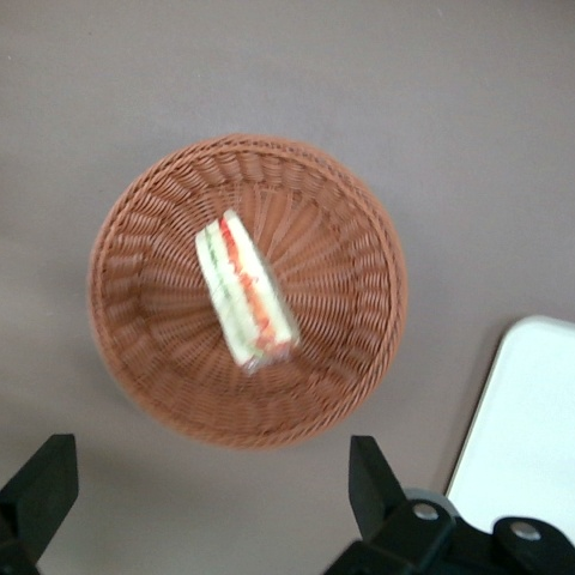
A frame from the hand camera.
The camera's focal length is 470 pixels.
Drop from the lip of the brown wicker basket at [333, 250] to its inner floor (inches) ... 2
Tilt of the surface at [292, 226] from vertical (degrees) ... 89
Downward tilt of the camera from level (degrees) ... 81
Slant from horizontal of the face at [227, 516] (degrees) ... 0
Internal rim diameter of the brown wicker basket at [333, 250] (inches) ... 11
